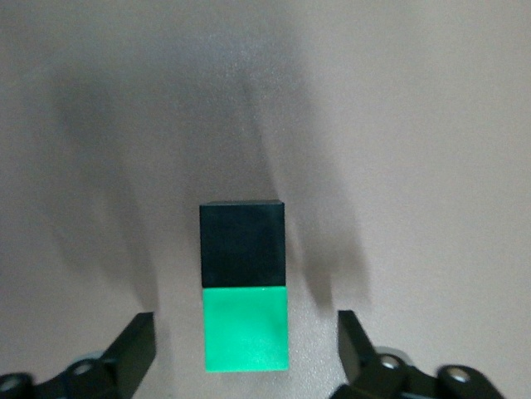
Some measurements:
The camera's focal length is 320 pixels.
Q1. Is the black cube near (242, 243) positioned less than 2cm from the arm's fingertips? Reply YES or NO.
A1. NO.

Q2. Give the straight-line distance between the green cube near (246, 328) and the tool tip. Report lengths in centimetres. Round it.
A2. 4cm.

